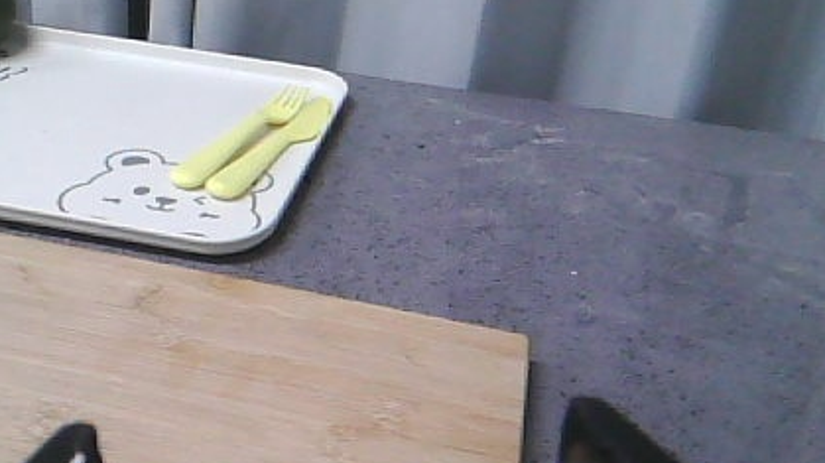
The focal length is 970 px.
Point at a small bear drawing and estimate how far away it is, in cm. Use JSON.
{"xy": [132, 192], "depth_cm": 55.7}
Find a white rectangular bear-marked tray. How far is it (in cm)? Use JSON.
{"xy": [62, 131], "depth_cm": 62.1}
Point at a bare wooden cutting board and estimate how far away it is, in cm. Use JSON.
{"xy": [312, 452], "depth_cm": 36.1}
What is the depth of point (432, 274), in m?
0.51
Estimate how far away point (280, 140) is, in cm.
62.3
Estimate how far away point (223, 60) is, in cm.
72.7
